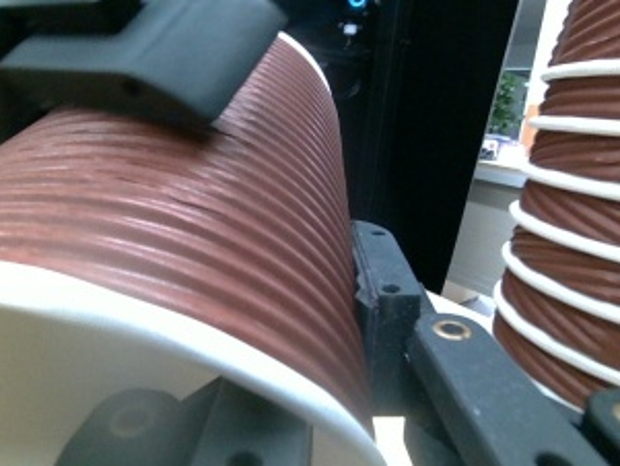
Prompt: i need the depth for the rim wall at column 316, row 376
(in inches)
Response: It's roughly 2.3 in from the lens.

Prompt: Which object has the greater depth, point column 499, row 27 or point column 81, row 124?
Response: Probably point column 499, row 27.

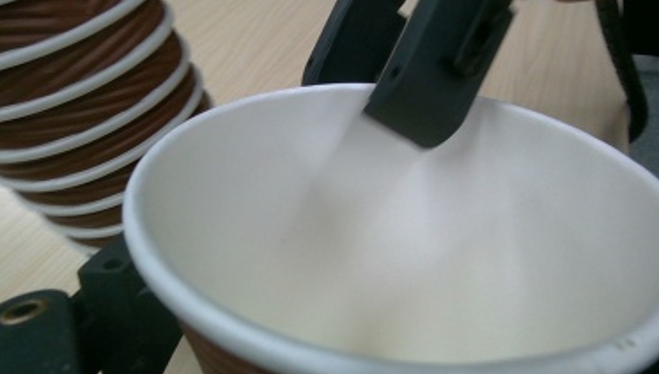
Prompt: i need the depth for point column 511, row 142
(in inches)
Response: It's roughly 3.6 in from the lens.

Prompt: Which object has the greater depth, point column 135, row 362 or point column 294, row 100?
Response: Probably point column 294, row 100.

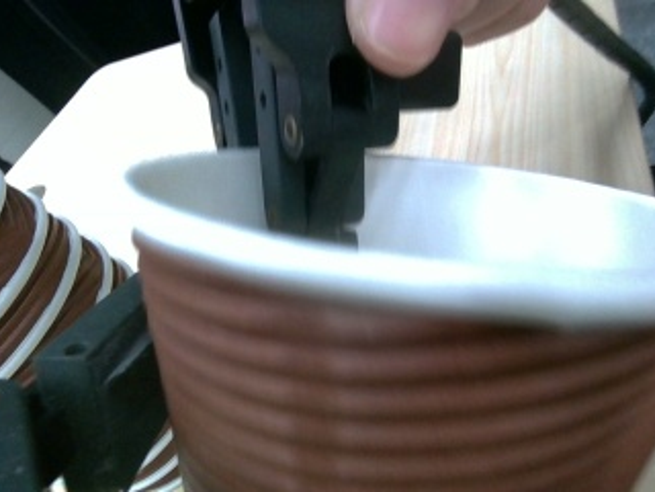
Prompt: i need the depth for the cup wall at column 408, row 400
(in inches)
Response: It's roughly 1.7 in from the lens.

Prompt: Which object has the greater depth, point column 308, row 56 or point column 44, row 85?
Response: Probably point column 44, row 85.

